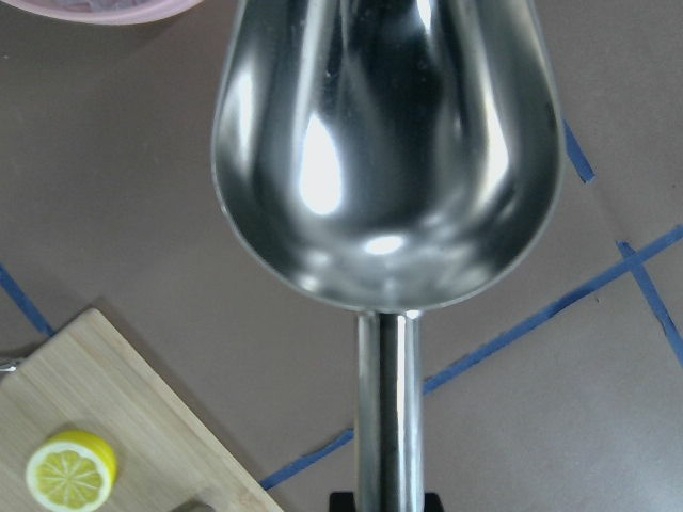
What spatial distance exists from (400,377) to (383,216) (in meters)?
0.05

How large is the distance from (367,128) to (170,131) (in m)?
0.25

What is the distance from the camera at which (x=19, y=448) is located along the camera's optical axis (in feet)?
1.18

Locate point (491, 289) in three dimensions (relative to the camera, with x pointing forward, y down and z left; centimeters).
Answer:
(37.3, 2.7, -11.2)

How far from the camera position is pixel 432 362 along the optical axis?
38.1cm

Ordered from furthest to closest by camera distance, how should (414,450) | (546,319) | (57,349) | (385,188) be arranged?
(546,319) > (57,349) > (385,188) > (414,450)

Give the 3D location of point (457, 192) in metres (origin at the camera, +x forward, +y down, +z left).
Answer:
(0.140, -0.018, -0.033)

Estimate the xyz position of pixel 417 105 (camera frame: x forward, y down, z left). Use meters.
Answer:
(0.141, -0.043, -0.021)

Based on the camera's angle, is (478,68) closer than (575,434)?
Yes

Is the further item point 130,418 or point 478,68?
point 130,418

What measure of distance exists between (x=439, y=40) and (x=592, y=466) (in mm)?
393

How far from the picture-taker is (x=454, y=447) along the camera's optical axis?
1.295 feet

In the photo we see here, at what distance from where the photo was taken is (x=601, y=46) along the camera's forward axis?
346mm

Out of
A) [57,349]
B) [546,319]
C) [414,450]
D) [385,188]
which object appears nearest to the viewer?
[414,450]

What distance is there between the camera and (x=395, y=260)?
0.14 meters

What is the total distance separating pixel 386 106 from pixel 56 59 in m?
0.29

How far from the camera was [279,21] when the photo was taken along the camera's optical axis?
0.14m

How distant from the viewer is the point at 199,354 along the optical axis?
1.222 feet

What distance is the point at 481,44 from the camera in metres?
0.15

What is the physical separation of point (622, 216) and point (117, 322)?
0.38 meters

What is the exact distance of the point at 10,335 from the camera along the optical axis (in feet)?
1.19

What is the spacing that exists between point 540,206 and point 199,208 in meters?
0.26

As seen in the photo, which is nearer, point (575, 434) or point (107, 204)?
point (107, 204)
